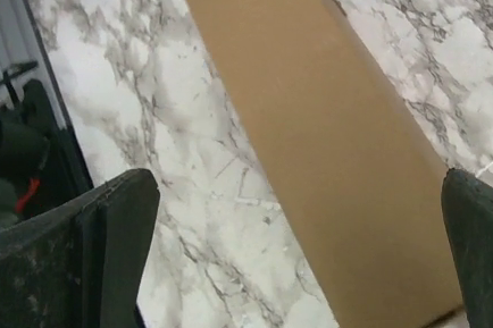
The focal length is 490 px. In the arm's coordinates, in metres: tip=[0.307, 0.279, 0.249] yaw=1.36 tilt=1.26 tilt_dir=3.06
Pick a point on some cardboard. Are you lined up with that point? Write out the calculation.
Cardboard: pixel (353, 167)
Spot straight below the gripper: (354, 208)
Gap right in the picture ≈ 0.001 m
Gap up in the picture ≈ 0.016 m
Picture right, in the arm's axes = (cos(yaw), sin(yaw)) = (cos(1.36), sin(1.36)) = (0.209, 0.978)
Picture up, in the arm's axes = (-sin(yaw), cos(yaw)) = (-0.978, 0.209)
Move = gap right · picture right + gap up · picture up = 0.001 · (0.209, 0.978) + 0.016 · (-0.978, 0.209) = (-0.015, 0.004) m
New position = tip + move = (0.307, 0.279) + (-0.015, 0.004) = (0.292, 0.283) m
Length of the move = √((-0.015)² + 0.004²) = 0.016 m
Lined up (within 0.02 m)? 0.016 < 0.02, so yes
